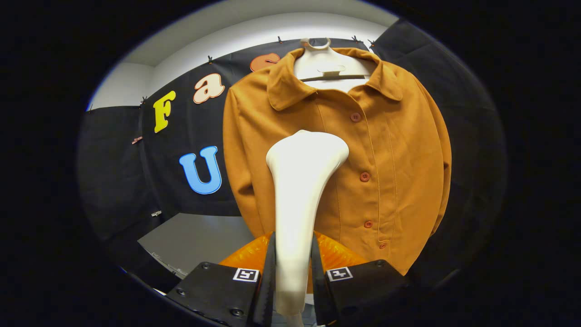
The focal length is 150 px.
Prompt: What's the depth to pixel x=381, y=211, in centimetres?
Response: Around 22.1 cm.

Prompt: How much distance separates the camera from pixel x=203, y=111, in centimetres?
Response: Around 75.2 cm.

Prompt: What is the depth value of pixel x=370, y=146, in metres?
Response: Around 0.209 m.

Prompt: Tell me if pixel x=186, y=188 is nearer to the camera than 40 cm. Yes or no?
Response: No.

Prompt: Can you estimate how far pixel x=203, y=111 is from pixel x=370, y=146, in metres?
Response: Around 0.964 m.

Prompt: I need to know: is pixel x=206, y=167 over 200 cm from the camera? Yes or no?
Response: No.

